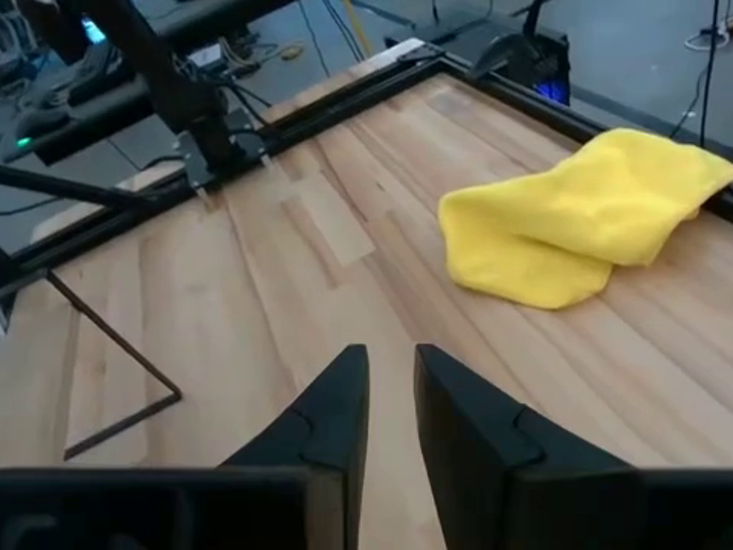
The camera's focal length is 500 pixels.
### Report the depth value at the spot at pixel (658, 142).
about 18.1 inches

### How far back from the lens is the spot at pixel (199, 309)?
about 21.5 inches

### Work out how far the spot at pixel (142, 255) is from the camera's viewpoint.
about 26.2 inches

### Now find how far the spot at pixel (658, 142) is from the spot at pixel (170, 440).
about 20.2 inches

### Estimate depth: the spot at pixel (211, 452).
about 16.0 inches

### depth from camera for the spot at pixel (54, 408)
about 11.1 inches

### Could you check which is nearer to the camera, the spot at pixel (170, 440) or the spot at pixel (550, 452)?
the spot at pixel (550, 452)

